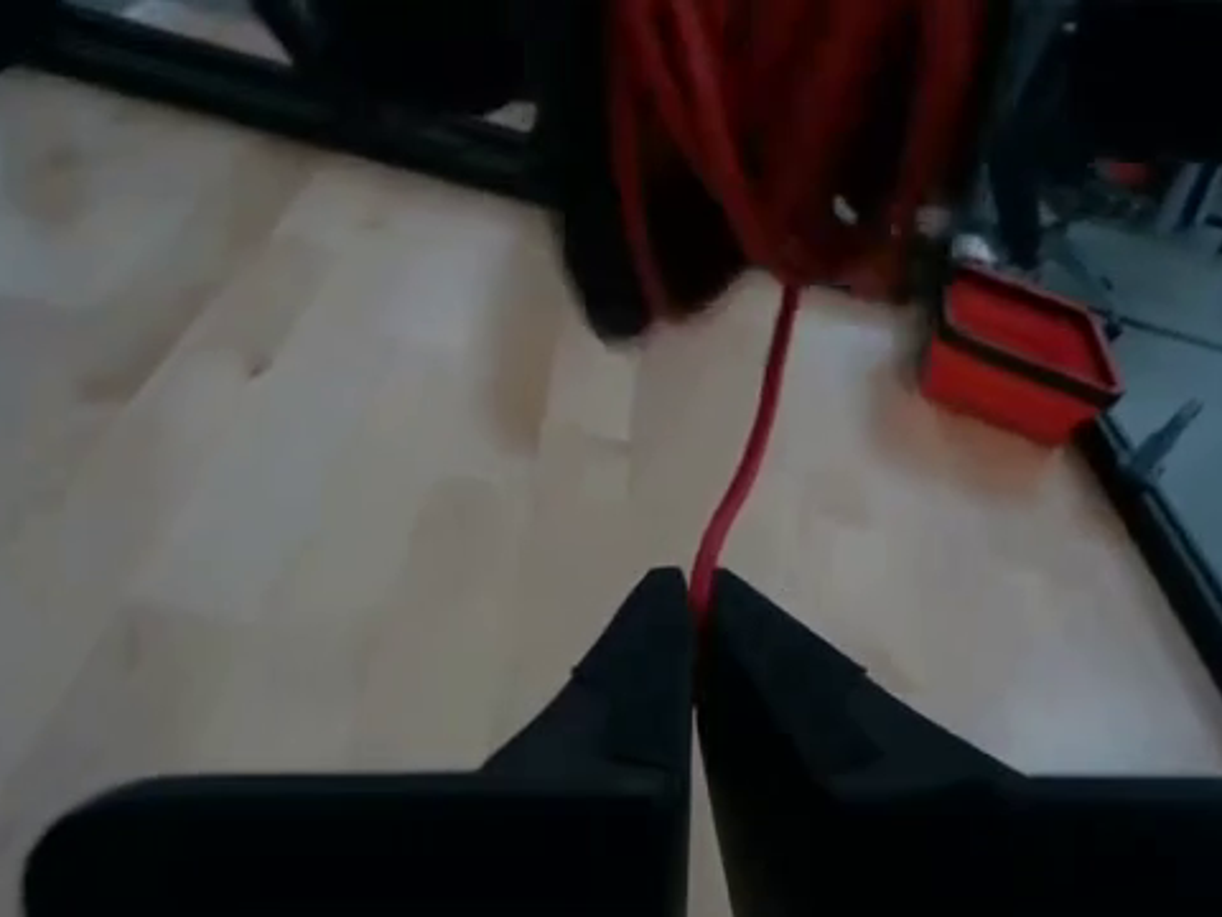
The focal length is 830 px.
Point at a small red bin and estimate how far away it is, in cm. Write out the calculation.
Pixel: (1017, 360)
Endpoints: (938, 326), (1118, 396)
Apparent span = sqrt((1118 - 938)^2 + (396 - 326)^2) = 193 px
True span: about 11.1 cm
Distance = focal length * true span / apparent span = 830 * 11.1 / 193 = 47.7 cm
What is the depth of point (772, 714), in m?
0.065
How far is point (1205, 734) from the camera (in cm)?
36.5
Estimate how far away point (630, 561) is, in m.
0.349
